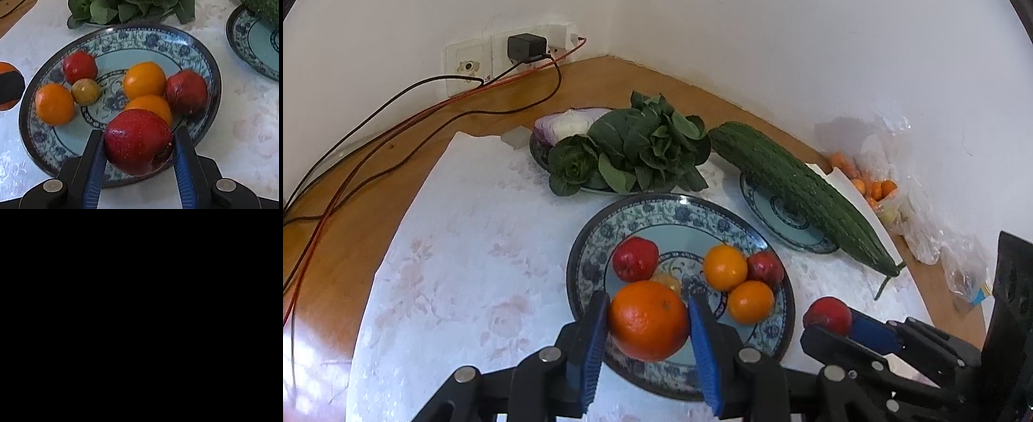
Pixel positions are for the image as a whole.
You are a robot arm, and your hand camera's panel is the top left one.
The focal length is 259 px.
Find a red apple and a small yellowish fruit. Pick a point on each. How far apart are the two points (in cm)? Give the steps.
Red apple: pixel (138, 141), depth ≈ 10.5 cm
Small yellowish fruit: pixel (86, 91), depth ≈ 21.0 cm
Offset across the image ≈ 4.6 cm
Depth offset = 21.0 - 10.5 = 10.5 cm
Total distance = √(offset across the image² + depth offset²) = √(4.6² + 10.5²) = 11.5 cm
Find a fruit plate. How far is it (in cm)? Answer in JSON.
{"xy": [123, 40], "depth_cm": 27.2}
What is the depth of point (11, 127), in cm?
22.8
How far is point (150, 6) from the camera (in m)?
0.285
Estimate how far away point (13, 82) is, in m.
0.148
